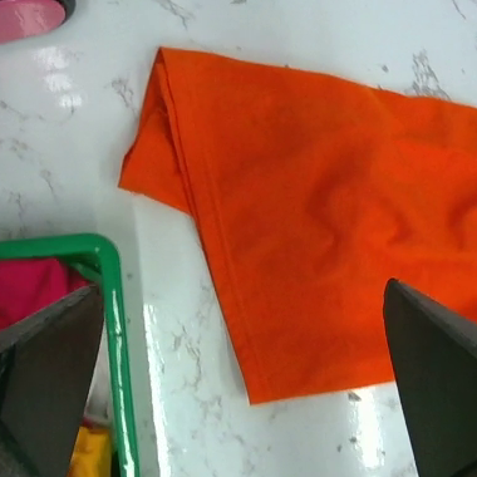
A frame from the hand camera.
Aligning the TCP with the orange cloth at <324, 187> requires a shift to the right.
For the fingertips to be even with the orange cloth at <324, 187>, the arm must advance 0.177 m.
